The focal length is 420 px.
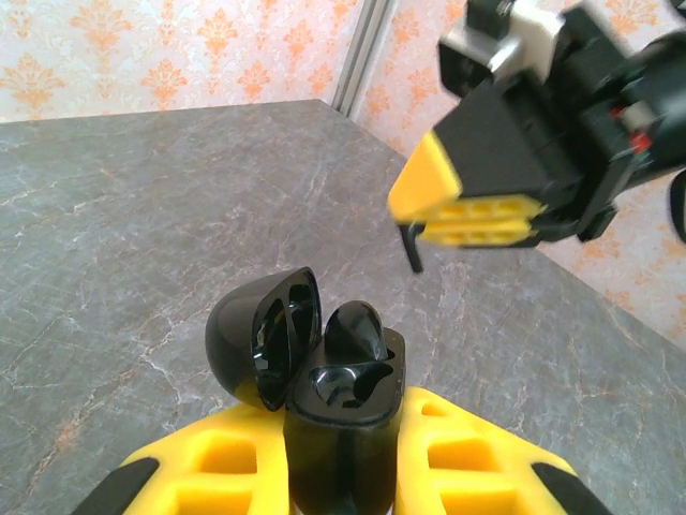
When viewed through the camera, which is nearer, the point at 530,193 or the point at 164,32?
the point at 530,193

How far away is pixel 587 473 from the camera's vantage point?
1.077 feet

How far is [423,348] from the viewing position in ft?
1.227

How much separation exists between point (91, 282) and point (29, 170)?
0.511 ft

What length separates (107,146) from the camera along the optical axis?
1.467ft

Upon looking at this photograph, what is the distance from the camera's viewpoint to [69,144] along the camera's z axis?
1.406ft

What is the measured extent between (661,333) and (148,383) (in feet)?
2.081

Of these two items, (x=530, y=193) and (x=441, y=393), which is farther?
(x=441, y=393)

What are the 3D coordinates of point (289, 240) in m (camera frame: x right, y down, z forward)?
(-0.048, -0.018, 0.425)

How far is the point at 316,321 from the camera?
10.2 centimetres

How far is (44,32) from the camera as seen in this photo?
16.08 inches

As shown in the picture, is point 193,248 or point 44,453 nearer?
point 44,453

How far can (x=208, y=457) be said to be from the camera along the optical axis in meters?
0.068

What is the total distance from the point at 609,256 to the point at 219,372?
644mm

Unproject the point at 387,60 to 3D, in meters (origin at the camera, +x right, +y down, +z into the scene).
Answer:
(0.085, -0.337, 0.715)

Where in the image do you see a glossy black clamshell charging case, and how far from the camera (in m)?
[344, 392], 0.079 m

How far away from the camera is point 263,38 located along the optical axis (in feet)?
1.938

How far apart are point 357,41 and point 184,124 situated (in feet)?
1.150
